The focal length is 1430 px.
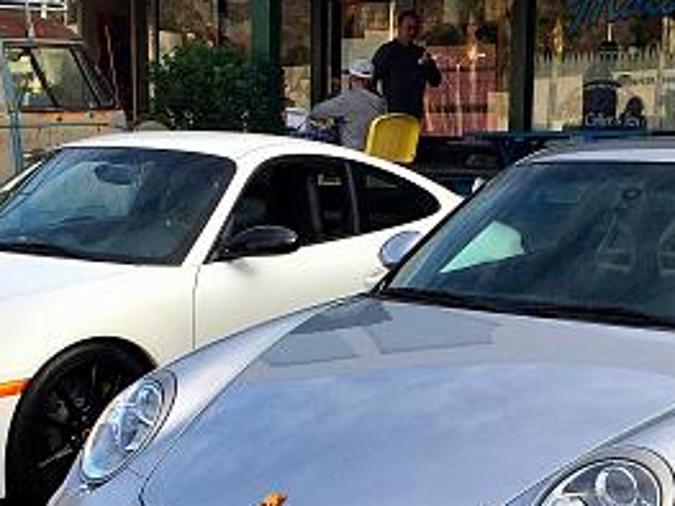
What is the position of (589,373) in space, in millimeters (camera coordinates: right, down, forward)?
(628, 301, 3532)

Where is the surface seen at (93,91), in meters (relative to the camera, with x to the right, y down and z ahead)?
(-1.54, -1.02, 9.15)

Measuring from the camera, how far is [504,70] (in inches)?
619

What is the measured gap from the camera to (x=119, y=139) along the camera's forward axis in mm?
6295

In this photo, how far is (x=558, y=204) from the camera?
4.42 metres

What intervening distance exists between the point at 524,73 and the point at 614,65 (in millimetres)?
999

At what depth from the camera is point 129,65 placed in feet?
64.7

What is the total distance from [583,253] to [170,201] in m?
2.14

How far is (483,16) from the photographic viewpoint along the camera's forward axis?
51.8 feet

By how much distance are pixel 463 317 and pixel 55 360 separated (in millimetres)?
1646

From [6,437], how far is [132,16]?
15119 millimetres

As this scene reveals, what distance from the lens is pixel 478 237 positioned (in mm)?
4513

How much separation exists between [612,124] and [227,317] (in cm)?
979

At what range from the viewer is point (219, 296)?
5601mm

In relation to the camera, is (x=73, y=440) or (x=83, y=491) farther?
(x=73, y=440)

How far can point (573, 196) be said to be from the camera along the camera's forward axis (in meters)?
4.41

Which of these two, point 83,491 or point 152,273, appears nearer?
point 83,491

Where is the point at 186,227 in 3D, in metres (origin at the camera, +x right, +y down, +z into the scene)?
(-0.60, -0.10, 5.69)

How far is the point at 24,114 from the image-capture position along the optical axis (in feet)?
28.4

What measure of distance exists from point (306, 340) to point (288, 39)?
1391cm
